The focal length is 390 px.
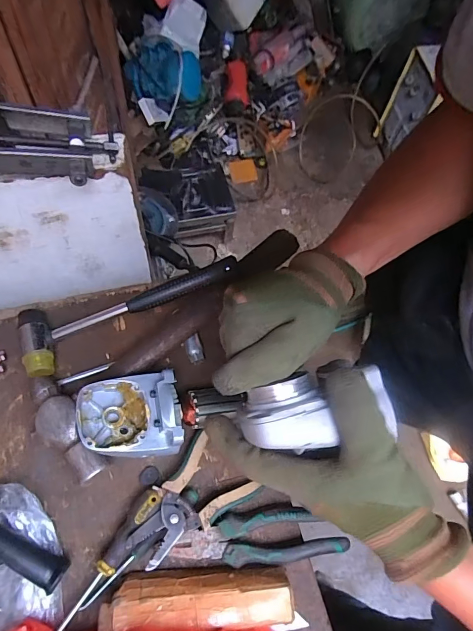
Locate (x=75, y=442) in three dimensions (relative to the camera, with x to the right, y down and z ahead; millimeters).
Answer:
(-169, 135, 378)

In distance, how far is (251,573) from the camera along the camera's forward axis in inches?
13.77

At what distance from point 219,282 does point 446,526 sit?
308 mm

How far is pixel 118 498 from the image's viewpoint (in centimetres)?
38.9

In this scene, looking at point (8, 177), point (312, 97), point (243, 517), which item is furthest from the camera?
point (312, 97)

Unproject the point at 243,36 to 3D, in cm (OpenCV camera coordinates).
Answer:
(0.9, -104.9, 171.8)

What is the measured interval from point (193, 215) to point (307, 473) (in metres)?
1.188

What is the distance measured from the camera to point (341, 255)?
1.030ft

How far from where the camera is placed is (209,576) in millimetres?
345

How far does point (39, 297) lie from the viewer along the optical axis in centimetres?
60.3

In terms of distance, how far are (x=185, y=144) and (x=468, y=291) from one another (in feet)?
4.615

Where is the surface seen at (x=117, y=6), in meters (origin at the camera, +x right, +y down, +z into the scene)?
(-0.448, -1.096, 1.592)

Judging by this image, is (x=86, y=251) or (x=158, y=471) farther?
(x=86, y=251)

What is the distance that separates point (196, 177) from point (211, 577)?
1.333 metres

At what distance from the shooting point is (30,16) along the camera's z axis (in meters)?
0.854

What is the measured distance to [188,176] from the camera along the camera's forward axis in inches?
56.80

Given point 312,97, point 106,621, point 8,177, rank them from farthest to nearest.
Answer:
point 312,97, point 8,177, point 106,621

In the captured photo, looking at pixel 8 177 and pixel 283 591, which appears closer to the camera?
pixel 283 591

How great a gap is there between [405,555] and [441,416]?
271 millimetres

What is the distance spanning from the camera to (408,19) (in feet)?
6.513

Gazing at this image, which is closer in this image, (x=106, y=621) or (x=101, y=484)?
(x=106, y=621)

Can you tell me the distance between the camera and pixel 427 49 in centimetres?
146.1

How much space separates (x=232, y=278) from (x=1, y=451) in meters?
0.325
